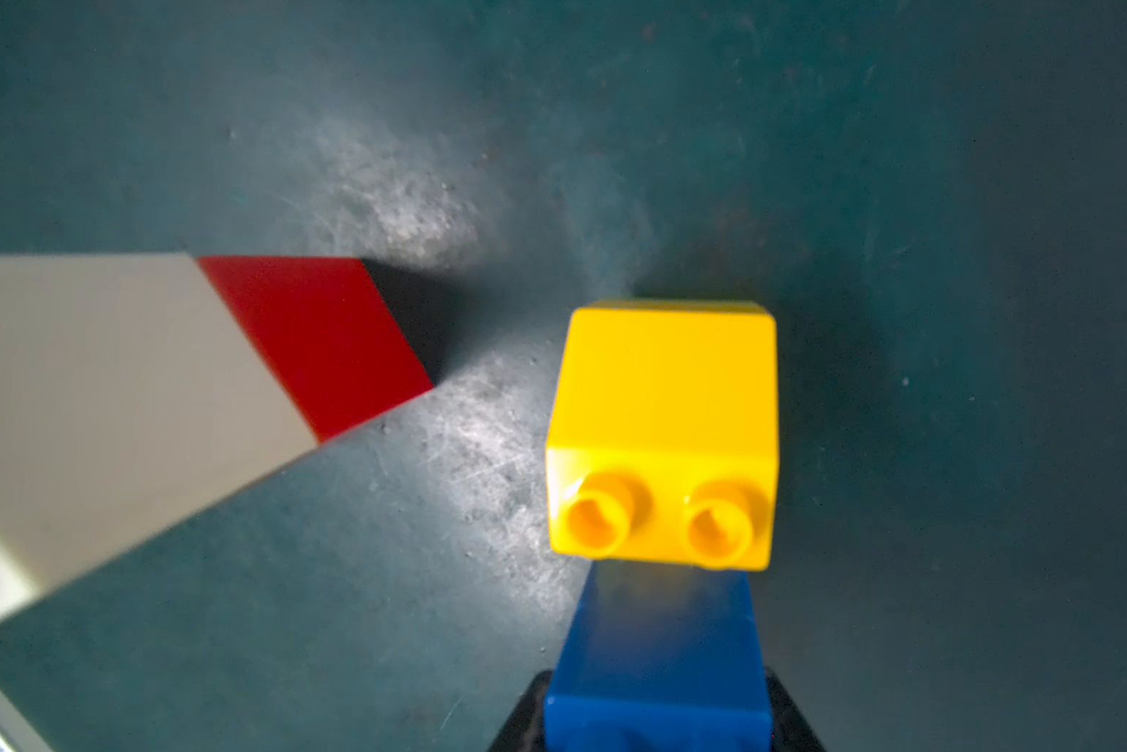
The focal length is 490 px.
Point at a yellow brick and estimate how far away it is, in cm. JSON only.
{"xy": [665, 412], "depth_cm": 7.9}
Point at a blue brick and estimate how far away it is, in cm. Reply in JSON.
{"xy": [655, 695], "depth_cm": 6.8}
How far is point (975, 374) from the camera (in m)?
0.111
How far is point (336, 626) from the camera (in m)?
0.140
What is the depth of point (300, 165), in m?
0.110
